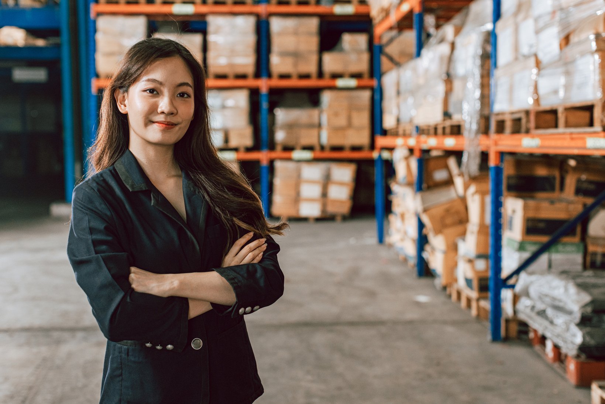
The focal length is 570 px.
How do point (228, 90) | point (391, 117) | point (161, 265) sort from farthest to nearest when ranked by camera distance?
point (228, 90), point (391, 117), point (161, 265)

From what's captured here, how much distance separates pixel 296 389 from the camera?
3.44 meters

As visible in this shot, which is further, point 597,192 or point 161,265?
point 597,192

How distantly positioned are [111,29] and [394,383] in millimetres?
7470

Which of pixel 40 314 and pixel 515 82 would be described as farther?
pixel 40 314

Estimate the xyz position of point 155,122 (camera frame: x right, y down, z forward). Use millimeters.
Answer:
(-419, -228, 1628)

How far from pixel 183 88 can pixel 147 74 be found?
108 mm

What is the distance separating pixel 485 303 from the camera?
4.57 metres

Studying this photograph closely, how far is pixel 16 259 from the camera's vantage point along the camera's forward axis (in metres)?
6.94

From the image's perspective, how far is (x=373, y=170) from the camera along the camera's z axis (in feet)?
35.2

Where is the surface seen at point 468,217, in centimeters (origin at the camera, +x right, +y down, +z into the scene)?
(154, 14, 527)

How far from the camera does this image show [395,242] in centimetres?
730

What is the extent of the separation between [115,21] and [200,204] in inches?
321

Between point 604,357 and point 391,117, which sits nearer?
point 604,357

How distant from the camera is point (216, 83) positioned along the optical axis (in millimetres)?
9156

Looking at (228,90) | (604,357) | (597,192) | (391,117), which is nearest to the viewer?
(604,357)

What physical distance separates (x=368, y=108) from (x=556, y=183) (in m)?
5.17

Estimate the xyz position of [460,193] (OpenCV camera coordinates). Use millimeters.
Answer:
(1492, -80, 5383)

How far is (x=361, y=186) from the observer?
10.9 meters

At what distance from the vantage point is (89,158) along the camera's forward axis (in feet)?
6.08

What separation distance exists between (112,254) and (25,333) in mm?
3480

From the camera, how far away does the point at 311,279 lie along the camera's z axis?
6.09 m

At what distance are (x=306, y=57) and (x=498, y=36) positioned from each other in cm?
545
